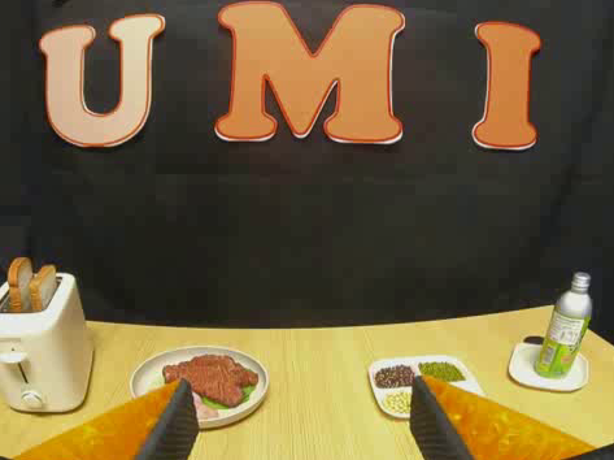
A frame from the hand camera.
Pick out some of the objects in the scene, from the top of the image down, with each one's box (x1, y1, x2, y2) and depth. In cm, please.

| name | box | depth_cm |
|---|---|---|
| orange letter | [215, 1, 405, 144] | 73.3 |
| orange letter | [39, 14, 165, 147] | 72.6 |
| orange letter | [471, 22, 541, 151] | 76.2 |
| bread slice | [6, 256, 32, 313] | 47.9 |
| bread slice | [26, 264, 58, 312] | 48.8 |
| green bottle | [535, 272, 592, 379] | 48.6 |
| round plate | [508, 342, 589, 392] | 54.2 |
| round plate | [130, 346, 269, 429] | 54.1 |
| cooked steak | [162, 355, 257, 408] | 53.1 |

